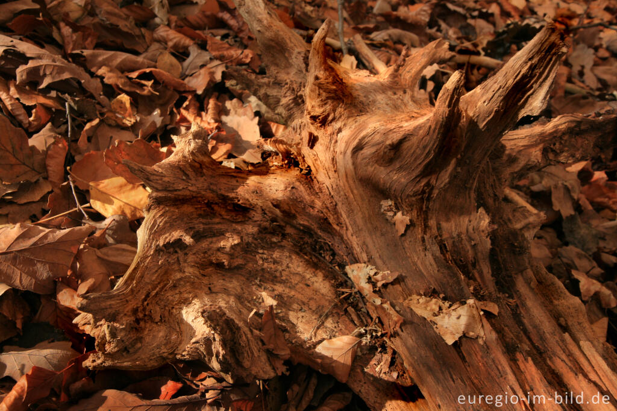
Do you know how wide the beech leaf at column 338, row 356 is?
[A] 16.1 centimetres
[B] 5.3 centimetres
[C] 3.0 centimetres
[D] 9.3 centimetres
C
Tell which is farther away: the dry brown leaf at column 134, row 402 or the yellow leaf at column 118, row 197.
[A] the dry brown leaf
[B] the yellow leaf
B
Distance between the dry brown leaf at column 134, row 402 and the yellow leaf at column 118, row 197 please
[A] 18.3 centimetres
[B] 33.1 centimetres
A
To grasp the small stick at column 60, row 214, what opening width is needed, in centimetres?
0.3 centimetres
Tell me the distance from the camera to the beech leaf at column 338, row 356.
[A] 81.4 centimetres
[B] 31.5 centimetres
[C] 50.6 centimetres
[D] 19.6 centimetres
B
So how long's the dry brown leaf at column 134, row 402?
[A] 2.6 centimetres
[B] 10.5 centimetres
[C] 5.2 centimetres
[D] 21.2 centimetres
B
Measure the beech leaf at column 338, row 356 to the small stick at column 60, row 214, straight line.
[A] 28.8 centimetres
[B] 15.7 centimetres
A
